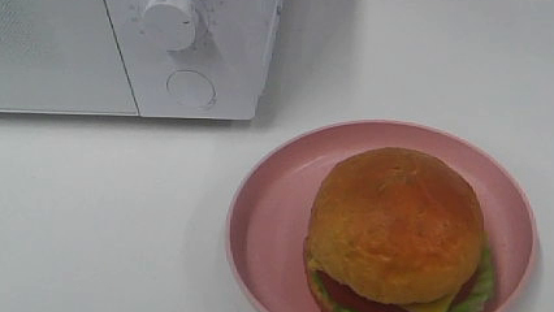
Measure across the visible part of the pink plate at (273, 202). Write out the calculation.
Physical size ≈ 19.5 cm
Edge pixels: (228, 242), (536, 242)
Apparent size = 536 − 228 = 308 px
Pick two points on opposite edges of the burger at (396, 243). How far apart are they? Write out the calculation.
Physical size ≈ 10.6 cm
Edge pixels: (304, 243), (487, 243)
Apparent size = 487 − 304 = 183 px
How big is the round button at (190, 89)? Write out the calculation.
Physical size ≈ 3.5 cm
Edge pixels: (168, 89), (213, 89)
Apparent size = 213 − 168 = 45 px
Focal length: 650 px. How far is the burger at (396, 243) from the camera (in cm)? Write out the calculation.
Distance from the camera = focal length × physical size ÷ apparent size = 650 × 10.6 ÷ 183 = 37.7 cm
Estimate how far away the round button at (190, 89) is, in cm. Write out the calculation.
Distance from the camera = focal length × physical size ÷ apparent size = 650 × 3.5 ÷ 45 = 50.6 cm
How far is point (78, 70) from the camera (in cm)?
48.8
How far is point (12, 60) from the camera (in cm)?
48.0
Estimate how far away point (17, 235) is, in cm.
45.4
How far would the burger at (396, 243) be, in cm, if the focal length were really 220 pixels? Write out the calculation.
Distance from the camera = focal length × physical size ÷ apparent size = 220 × 10.6 ÷ 183 = 12.7 cm
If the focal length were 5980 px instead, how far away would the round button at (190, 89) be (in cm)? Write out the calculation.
Distance from the camera = focal length × physical size ÷ apparent size = 5980 × 3.5 ÷ 45 = 465.1 cm
